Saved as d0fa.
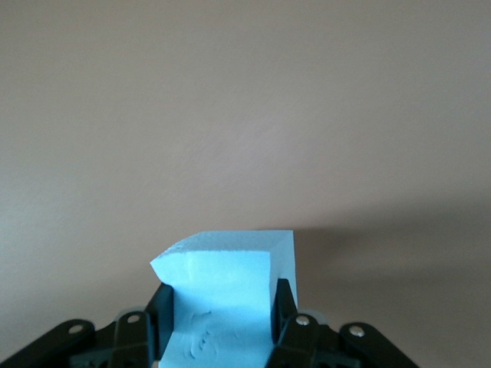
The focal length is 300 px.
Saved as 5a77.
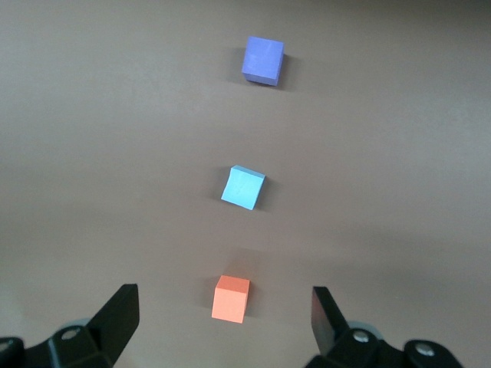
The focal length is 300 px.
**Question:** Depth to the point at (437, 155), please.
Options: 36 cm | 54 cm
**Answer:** 54 cm

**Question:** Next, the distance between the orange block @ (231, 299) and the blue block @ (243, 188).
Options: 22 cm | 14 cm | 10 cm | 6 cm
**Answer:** 22 cm

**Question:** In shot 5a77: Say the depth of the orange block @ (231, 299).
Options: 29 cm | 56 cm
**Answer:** 56 cm

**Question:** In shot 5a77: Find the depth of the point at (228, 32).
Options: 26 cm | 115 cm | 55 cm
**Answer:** 55 cm

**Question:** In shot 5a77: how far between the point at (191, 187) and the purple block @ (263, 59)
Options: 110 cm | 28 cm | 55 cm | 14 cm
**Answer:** 28 cm

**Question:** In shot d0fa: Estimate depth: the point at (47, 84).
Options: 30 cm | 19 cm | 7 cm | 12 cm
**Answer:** 30 cm

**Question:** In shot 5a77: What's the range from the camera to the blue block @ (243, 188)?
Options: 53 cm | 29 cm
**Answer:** 53 cm

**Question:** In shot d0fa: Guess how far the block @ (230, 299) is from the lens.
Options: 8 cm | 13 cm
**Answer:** 13 cm

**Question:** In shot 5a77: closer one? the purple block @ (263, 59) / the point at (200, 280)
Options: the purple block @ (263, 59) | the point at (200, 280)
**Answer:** the purple block @ (263, 59)

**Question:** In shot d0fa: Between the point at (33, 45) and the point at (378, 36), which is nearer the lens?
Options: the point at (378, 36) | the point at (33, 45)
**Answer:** the point at (378, 36)

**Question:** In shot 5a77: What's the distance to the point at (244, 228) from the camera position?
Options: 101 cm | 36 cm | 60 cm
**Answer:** 60 cm

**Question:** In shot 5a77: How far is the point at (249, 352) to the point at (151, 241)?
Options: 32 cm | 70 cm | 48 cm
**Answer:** 32 cm

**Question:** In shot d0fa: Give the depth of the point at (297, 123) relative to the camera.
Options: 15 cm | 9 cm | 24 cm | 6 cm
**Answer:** 24 cm

